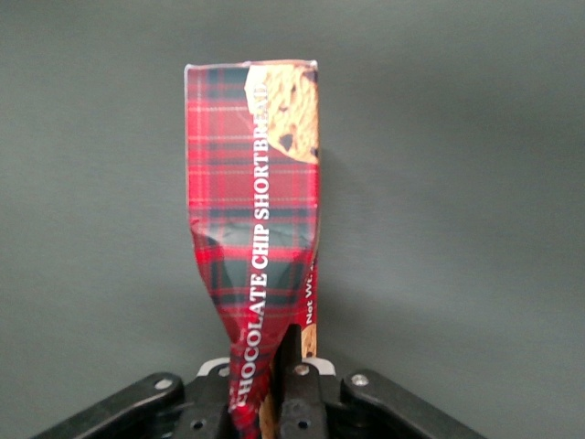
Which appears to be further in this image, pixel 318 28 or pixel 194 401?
pixel 318 28

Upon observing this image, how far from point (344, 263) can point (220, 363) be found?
9.8 cm

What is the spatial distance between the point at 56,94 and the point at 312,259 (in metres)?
0.226

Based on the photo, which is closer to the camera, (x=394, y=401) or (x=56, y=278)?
(x=394, y=401)

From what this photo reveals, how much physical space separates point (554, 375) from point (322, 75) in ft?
0.687

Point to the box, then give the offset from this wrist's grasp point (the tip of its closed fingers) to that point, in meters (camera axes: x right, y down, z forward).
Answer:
(257, 210), offset (0.002, -0.056, -0.071)

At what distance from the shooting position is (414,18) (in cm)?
21.6

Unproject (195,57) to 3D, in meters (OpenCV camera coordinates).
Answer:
(-0.063, -0.106, 0.223)

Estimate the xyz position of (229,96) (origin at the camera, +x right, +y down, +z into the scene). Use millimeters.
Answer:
(-17, -34, 95)

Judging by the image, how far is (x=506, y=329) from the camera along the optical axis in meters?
0.189

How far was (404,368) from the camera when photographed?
0.625 ft

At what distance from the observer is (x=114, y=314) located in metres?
0.205

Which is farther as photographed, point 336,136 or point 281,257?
point 336,136

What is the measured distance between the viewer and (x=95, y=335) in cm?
20.4

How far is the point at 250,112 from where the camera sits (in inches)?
3.71

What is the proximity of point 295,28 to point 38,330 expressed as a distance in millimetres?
239

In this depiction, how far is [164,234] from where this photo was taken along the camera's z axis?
0.208m

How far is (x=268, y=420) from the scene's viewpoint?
0.108m
